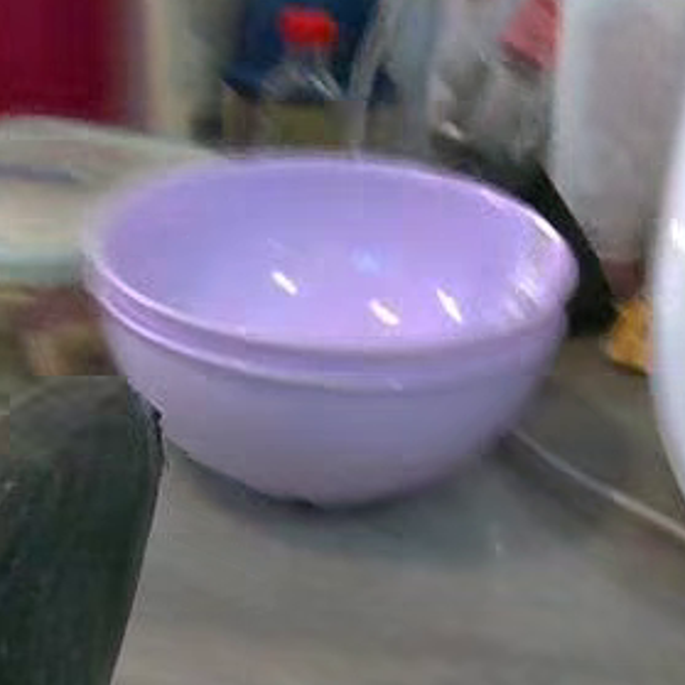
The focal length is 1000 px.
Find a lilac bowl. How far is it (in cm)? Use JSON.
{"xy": [332, 320], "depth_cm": 33.2}
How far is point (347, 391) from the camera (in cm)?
24.9
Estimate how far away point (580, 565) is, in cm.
29.2
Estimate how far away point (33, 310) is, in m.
0.323
